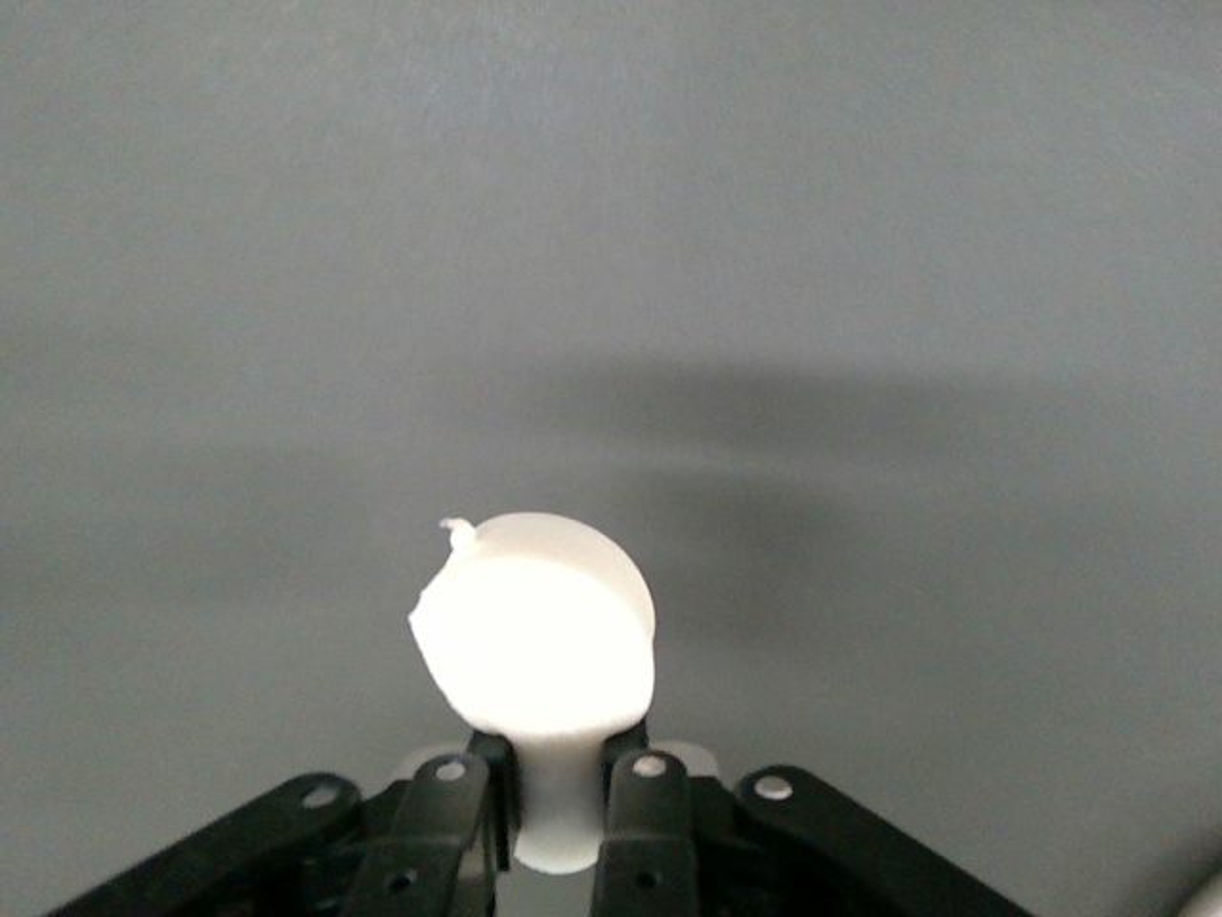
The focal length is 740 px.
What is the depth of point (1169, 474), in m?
0.315
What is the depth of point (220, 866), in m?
0.096
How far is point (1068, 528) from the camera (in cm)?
32.2
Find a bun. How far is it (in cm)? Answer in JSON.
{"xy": [543, 637], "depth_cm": 12.3}
